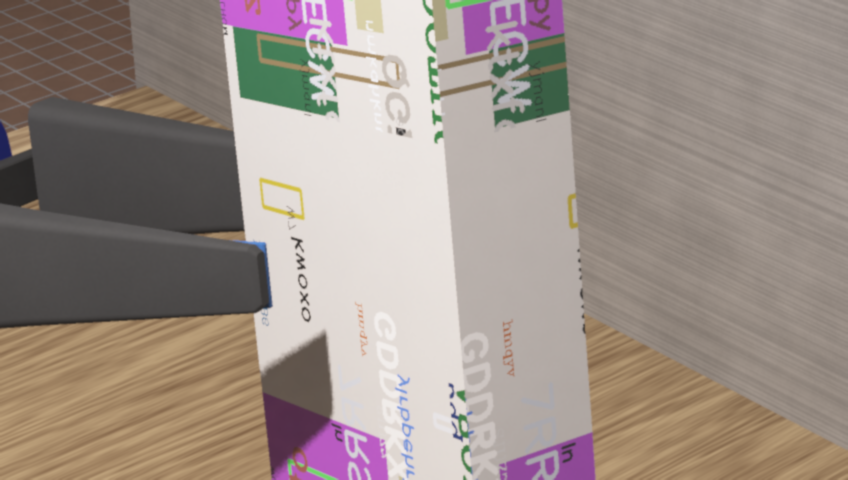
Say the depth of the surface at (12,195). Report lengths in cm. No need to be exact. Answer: 65
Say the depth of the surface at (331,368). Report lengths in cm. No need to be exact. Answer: 57
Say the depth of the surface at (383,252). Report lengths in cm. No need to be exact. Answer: 54
